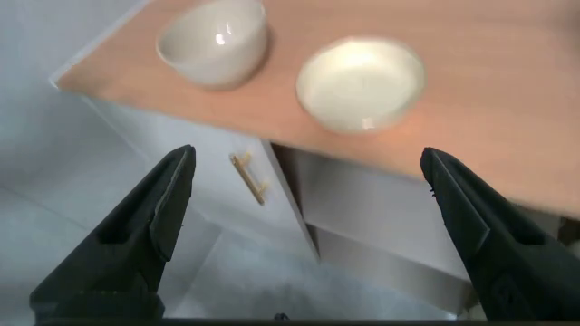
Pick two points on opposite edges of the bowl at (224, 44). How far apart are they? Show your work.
True size ≈ 14.3 cm
Endpoints: (157, 44), (267, 44)
Size in pixels = 267 - 157 = 110 px
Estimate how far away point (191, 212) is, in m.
0.963
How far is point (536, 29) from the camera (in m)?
0.337
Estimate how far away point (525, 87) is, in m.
0.286
